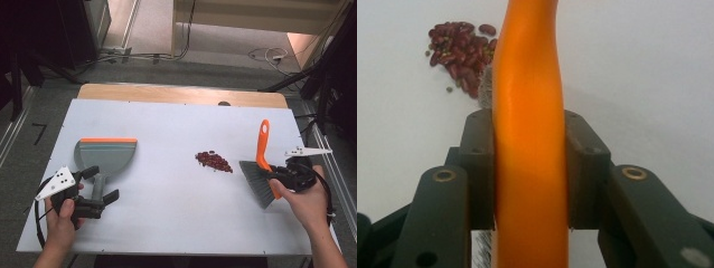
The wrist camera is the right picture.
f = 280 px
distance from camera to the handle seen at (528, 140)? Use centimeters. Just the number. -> 7.3
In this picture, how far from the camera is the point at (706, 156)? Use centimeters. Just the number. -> 17.8
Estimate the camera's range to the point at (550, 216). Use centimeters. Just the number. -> 8.2
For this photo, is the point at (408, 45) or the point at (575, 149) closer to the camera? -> point at (575, 149)
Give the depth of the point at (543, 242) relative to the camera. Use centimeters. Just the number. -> 8.1
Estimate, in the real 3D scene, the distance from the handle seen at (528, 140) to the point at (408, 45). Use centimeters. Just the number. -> 22.9
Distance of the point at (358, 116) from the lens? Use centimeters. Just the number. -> 22.1
